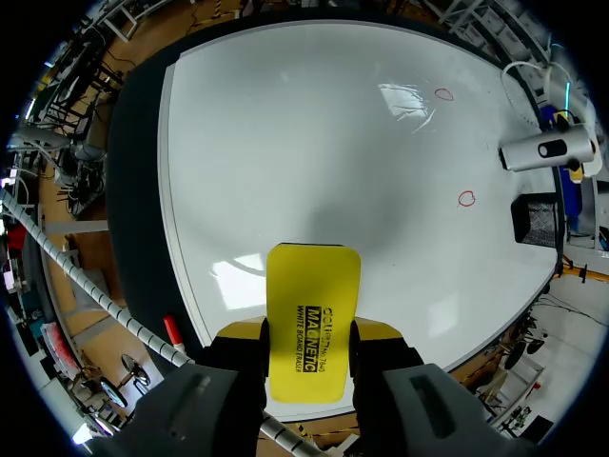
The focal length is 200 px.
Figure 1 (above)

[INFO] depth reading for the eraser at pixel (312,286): 9.6 cm.
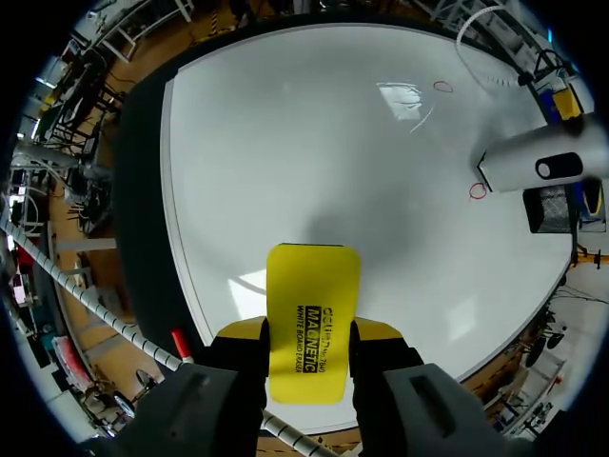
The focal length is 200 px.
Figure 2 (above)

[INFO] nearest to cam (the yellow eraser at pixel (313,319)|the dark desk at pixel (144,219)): The yellow eraser.
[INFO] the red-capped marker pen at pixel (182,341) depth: 18.4 cm.
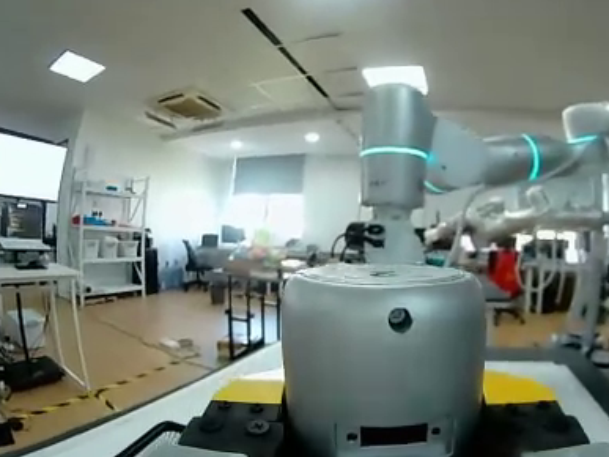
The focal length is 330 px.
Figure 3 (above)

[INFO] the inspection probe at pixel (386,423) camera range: 6.3 cm.
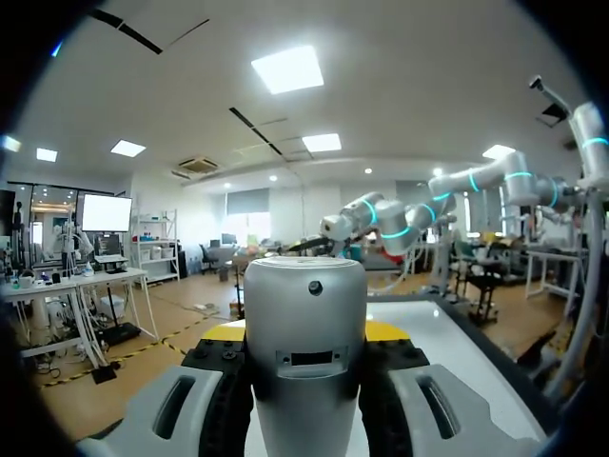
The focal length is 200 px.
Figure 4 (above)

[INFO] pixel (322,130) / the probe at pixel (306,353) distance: 326.4 cm.
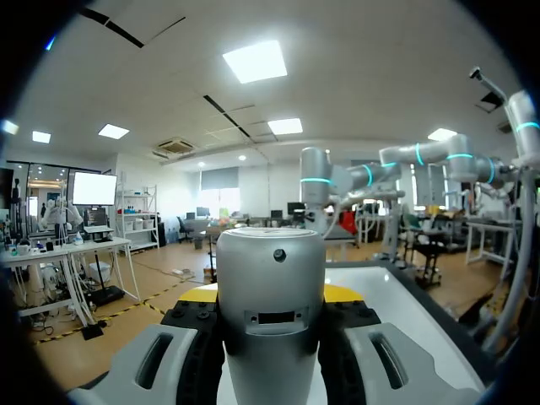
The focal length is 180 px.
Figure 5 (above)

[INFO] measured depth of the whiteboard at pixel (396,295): 40.5 cm.
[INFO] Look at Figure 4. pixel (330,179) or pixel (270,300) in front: Pixel (270,300).
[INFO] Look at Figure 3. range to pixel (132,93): 359.1 cm.
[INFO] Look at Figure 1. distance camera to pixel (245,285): 19.0 cm.
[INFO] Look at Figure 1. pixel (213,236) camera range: 18.6 cm.
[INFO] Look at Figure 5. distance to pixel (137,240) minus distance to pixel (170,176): -125.1 cm.
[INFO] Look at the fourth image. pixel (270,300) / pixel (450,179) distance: 81.3 cm.
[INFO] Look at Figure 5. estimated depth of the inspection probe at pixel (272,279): 6.7 cm.
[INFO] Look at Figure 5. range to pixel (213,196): 527.4 cm.
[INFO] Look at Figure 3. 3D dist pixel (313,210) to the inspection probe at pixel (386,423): 500.8 cm.
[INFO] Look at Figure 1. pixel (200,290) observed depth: 18.9 cm.
